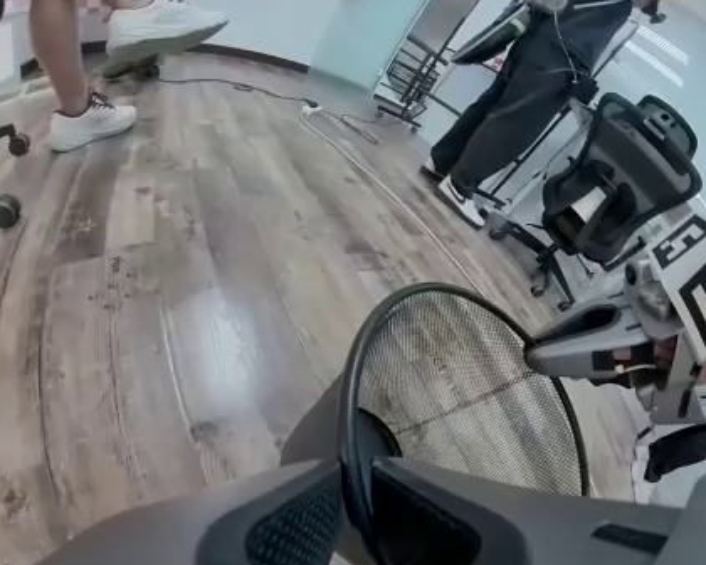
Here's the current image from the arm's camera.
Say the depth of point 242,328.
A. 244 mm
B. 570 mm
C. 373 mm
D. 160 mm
C.

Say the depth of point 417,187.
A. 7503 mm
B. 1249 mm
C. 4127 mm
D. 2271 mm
B.

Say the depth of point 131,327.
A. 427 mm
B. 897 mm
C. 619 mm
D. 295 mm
D.

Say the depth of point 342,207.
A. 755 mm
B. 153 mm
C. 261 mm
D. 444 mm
A.

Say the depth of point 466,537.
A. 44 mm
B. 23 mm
A.

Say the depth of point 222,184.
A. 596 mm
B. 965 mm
A.

